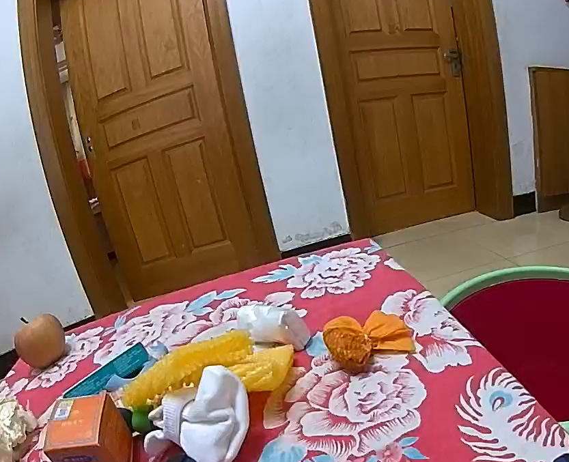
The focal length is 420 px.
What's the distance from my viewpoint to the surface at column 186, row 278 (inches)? 88.5 in
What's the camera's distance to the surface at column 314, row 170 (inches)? 77.1 in
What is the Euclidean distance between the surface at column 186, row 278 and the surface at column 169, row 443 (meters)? 2.055 m
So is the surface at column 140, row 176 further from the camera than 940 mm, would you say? yep
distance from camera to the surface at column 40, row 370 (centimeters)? 45.6 cm
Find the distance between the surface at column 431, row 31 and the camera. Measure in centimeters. 210.3 cm
